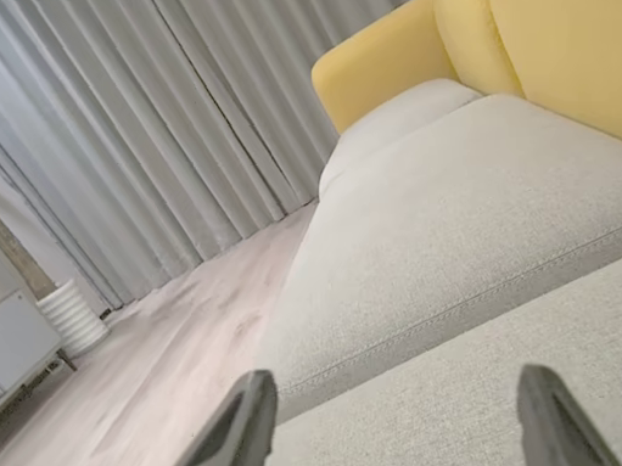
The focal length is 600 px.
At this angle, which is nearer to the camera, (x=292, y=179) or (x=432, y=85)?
(x=432, y=85)

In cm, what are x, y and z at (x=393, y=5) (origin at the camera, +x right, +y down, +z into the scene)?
(47.1, -124.4, 353.7)

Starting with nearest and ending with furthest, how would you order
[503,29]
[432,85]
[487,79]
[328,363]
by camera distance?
[328,363] → [503,29] → [487,79] → [432,85]

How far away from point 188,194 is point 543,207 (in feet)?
11.431

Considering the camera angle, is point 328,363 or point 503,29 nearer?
point 328,363

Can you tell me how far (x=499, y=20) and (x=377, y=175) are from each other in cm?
53.4

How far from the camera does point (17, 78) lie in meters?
3.877

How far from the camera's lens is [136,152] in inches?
154.55

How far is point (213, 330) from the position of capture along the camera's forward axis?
7.870 ft

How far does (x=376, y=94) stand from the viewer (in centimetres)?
283.2

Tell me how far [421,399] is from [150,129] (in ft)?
12.198

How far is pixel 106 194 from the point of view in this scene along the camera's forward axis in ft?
13.158

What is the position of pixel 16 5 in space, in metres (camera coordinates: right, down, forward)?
(-1.612, -1.235, 3.774)

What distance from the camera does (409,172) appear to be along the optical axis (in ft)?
3.542

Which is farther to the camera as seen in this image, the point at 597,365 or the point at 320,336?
the point at 320,336

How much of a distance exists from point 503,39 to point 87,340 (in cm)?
276.3

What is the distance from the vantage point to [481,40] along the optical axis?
1.663 m

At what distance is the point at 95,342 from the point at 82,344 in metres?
0.095

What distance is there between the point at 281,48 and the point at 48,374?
7.312 ft

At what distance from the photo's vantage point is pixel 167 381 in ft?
6.965

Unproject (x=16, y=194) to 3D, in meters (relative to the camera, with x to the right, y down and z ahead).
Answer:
(-1.811, -0.218, 4.054)

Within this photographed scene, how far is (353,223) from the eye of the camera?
972 mm

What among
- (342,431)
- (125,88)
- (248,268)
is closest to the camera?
(342,431)
